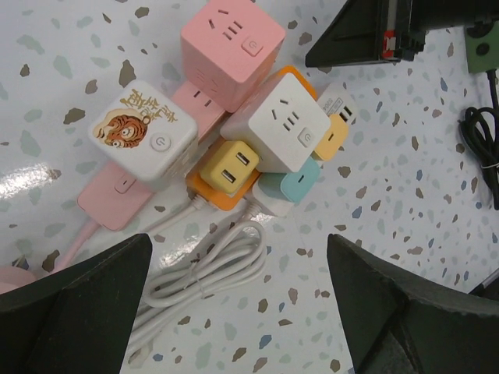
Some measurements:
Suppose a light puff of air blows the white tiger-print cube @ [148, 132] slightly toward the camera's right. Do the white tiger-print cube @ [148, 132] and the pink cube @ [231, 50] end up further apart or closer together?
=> closer together
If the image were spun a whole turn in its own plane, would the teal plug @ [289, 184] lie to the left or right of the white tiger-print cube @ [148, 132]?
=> right
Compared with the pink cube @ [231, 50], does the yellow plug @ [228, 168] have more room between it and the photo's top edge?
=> yes
